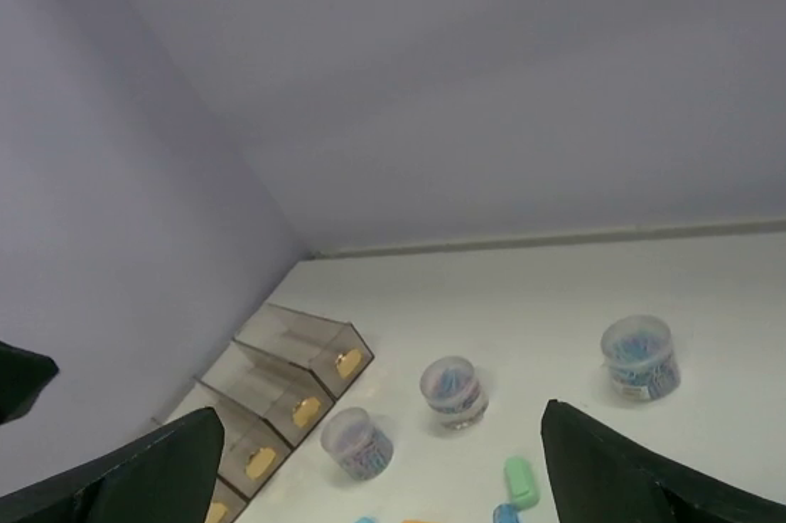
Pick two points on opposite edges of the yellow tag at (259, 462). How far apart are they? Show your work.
Real size: about 4.1 cm
Endpoints: (246, 475), (273, 449)
Apparent size = sqrt((273 - 246)^2 + (475 - 449)^2) = 37 px
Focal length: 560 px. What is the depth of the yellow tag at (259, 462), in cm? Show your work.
Depth = focal length * real size / apparent size = 560 * 4.1 / 37 = 62.1 cm
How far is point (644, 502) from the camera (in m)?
0.087
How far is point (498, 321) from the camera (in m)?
0.668
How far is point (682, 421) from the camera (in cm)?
46.3
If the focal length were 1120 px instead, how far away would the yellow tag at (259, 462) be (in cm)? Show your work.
Depth = focal length * real size / apparent size = 1120 * 4.1 / 37 = 124.1 cm
